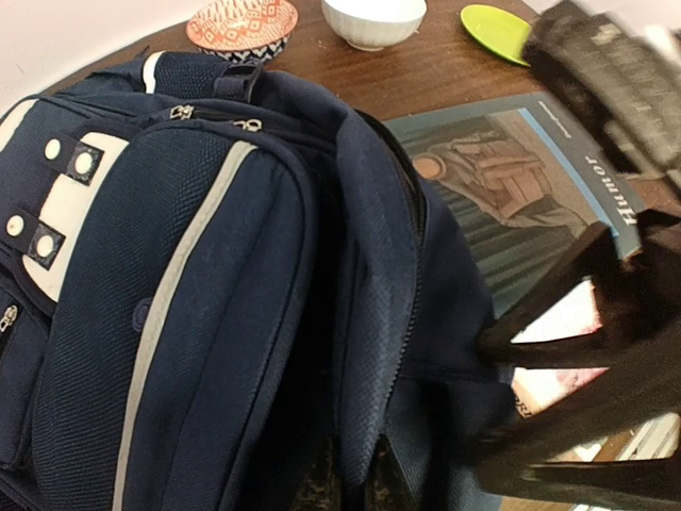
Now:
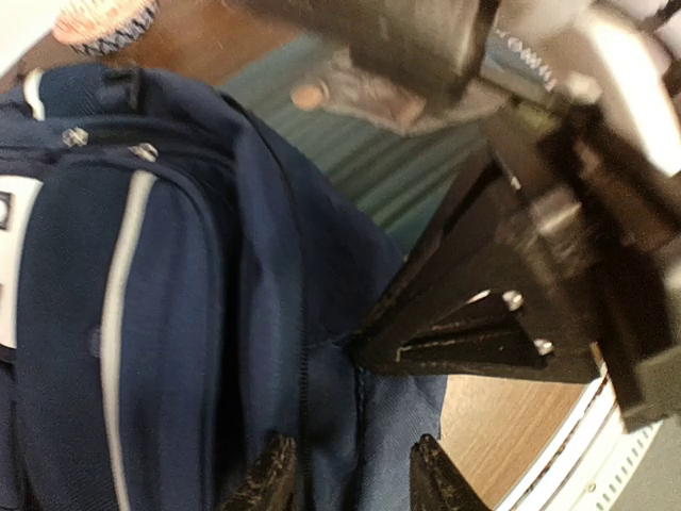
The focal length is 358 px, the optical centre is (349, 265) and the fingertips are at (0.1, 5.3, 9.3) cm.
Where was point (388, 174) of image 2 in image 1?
[491, 252]
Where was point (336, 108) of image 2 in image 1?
[450, 184]
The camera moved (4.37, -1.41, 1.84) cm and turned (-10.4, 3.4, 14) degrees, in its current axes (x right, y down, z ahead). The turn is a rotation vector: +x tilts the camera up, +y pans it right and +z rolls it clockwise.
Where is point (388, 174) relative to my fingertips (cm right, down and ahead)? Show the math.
Same point in image 1: (491, 252)
Lens distortion: too large to triangulate
Depth ≈ 19.7 cm
Right of the camera ≈ 2.2 cm
Down from the camera ≈ -5.2 cm
From the fingertips = (right, down, depth) - fingertips = (2.2, -5.2, 19.7) - (0.1, 5.3, 9.3) = (2.1, -10.5, 10.4) cm
Between the fingers? no
